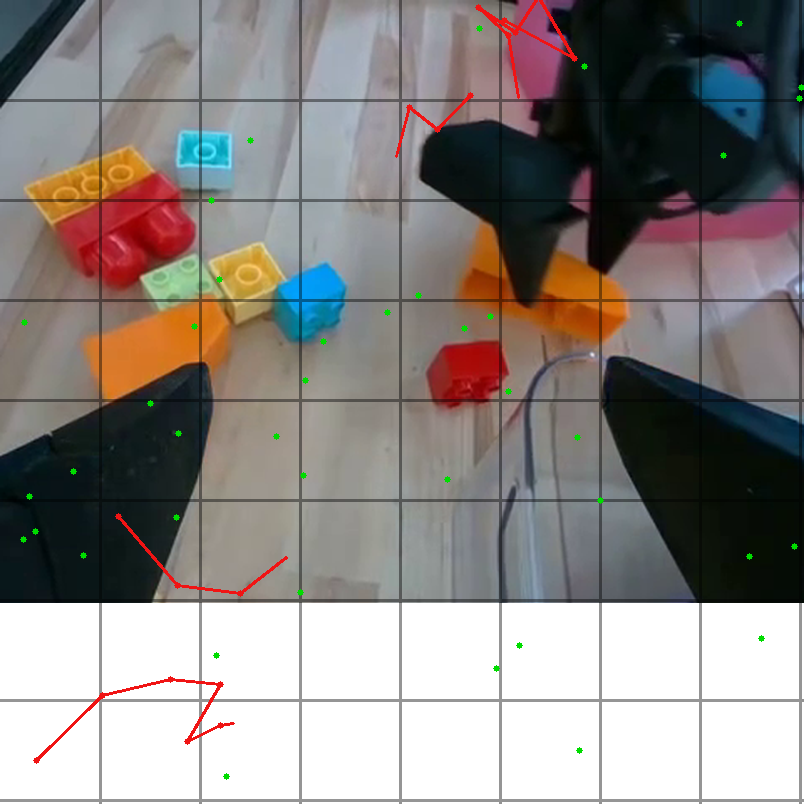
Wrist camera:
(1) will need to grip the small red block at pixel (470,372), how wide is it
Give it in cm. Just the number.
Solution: 4.2
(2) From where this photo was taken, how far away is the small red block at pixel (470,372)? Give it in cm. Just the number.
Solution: 27.2
